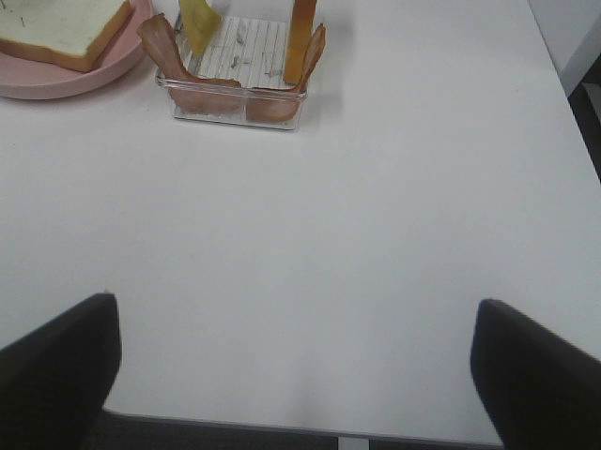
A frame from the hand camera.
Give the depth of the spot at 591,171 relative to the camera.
The spot at 591,171 sits about 0.446m away.
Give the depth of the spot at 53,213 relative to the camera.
The spot at 53,213 sits about 0.372m away.
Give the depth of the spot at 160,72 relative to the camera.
The spot at 160,72 sits about 0.414m away.
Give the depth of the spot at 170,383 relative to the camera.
The spot at 170,383 sits about 0.307m away.
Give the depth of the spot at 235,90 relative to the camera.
The spot at 235,90 sits about 0.407m away.
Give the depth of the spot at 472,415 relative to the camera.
The spot at 472,415 sits about 0.311m away.
